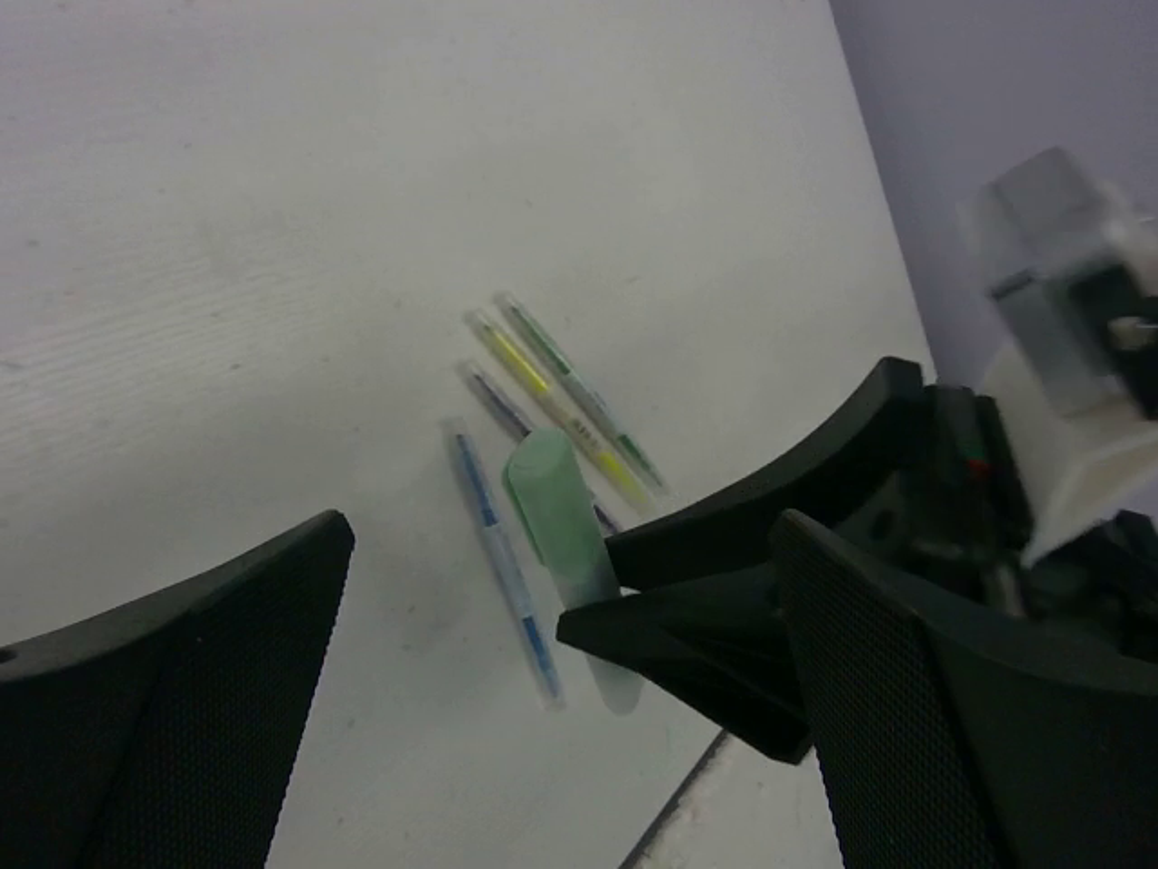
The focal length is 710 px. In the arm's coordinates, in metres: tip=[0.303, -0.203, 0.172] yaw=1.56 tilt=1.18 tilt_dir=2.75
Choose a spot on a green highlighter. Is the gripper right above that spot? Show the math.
Green highlighter: at (545, 484)
Going straight down, the gripper lands at: (274, 565)
Error right in the image ≈ 0.031 m
Error up in the image ≈ 0.022 m
Image right, in the arm's axes = (cos(yaw), sin(yaw)) = (cos(1.56), sin(1.56)) = (0.011, 1.000)
Image up, in the arm's axes = (-sin(yaw), cos(yaw)) = (-1.000, 0.011)
Move = error right · image right + error up · image up = 0.031 · (0.011, 1.000) + 0.022 · (-1.000, 0.011) = (-0.022, 0.031) m
Goal = tip + move = (0.303, -0.203) + (-0.022, 0.031) = (0.281, -0.172) m
Distance to move = √((-0.022)² + 0.031²) = 0.038 m
Lined up (within 0.02 m)? 0.038 ≥ 0.02, so no
